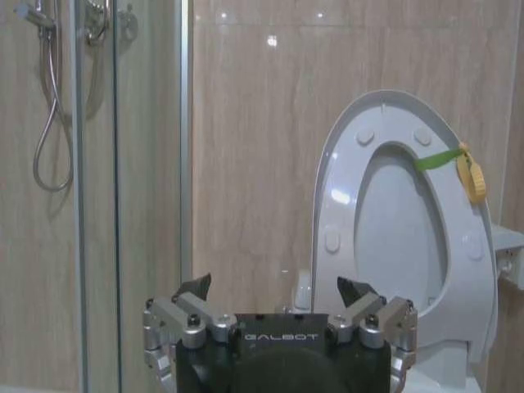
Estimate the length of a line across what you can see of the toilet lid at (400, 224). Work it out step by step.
Actual span ≈ 37.3 cm
Edges: (314, 221), (490, 228)
Span in pixels = √((490 − 314)² + (228 − 221)²) = 176 px
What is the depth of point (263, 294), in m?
0.930
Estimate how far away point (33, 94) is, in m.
0.976
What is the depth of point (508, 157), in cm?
87.6
